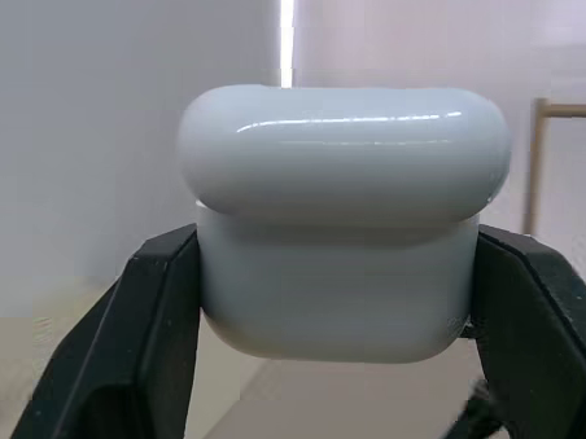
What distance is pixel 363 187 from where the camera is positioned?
75 millimetres

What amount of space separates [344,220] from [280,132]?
1.7 centimetres

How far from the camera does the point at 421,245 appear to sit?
0.084 m

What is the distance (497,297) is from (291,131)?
4.3 cm

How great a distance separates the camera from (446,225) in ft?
0.269

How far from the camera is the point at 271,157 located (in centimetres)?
7.5

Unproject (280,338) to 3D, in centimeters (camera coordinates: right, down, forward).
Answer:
(-0.2, 2.1, 9.2)

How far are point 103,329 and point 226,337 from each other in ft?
0.107

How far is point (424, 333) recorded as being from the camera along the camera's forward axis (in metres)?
0.089

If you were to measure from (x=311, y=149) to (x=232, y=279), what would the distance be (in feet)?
0.092

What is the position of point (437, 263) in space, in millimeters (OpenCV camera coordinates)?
(24, 7, 85)

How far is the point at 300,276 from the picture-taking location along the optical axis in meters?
0.088

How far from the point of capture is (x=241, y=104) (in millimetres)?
78

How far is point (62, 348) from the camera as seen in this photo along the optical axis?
0.210ft

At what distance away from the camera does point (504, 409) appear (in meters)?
0.078

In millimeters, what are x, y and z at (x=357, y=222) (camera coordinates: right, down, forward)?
(10, 0, 80)

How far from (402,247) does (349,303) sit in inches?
0.53
